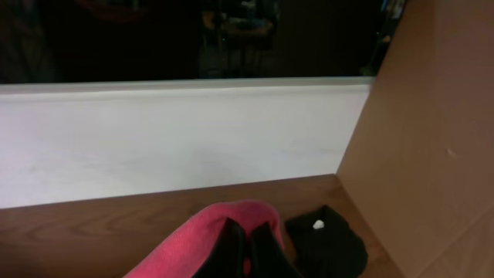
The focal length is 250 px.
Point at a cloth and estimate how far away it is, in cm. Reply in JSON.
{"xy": [329, 247], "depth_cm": 65.4}
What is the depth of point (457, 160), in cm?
52.4
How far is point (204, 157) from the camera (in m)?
0.789
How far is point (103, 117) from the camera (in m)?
0.642
